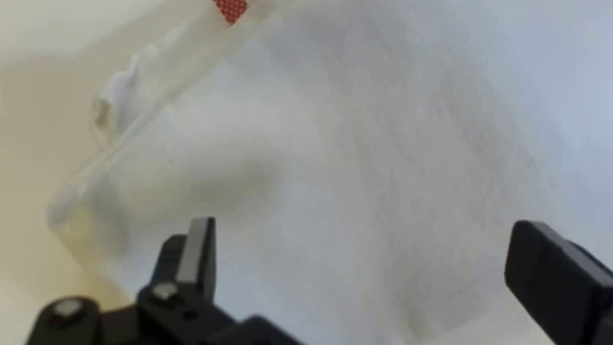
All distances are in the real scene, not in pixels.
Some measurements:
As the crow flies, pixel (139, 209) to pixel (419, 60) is 12.2 cm.
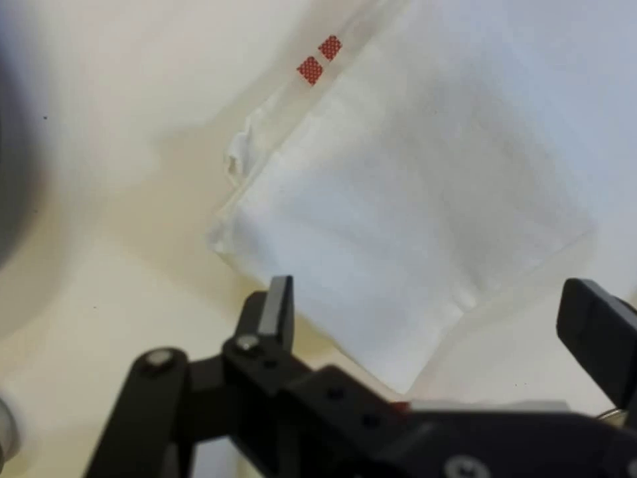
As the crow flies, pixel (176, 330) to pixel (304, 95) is 18.0 cm.
